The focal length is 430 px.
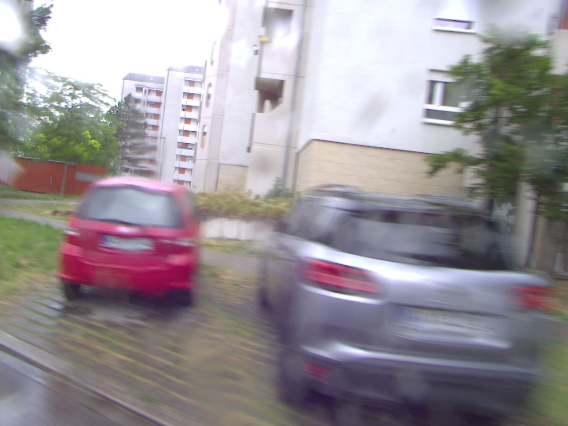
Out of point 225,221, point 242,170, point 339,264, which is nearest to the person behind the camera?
point 339,264

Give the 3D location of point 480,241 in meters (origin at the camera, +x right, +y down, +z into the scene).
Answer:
(1.35, 0.19, 3.20)

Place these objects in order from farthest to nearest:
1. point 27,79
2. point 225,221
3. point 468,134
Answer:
point 27,79
point 225,221
point 468,134

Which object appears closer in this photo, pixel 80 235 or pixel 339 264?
pixel 339 264

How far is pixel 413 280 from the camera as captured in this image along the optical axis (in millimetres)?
2821

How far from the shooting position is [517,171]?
10160 mm

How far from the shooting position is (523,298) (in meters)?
3.04

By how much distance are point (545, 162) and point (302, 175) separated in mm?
7250

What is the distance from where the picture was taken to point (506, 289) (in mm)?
2922

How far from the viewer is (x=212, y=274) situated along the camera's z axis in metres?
7.68

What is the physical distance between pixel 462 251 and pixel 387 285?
542 mm

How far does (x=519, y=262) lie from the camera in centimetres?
306

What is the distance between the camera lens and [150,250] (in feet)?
15.9

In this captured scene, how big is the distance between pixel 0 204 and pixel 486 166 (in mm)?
16244

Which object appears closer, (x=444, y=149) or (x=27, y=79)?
(x=444, y=149)

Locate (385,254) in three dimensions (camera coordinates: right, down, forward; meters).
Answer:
(0.65, 0.26, 2.92)

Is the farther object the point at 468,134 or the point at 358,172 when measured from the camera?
the point at 358,172

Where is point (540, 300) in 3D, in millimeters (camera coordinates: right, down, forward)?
(1658, 549, 3068)

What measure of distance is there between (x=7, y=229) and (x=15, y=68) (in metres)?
3.27

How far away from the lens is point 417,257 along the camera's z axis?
2939mm

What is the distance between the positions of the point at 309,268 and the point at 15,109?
2006 centimetres

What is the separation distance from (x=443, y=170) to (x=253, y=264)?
5322 mm

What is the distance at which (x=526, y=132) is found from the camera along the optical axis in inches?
411
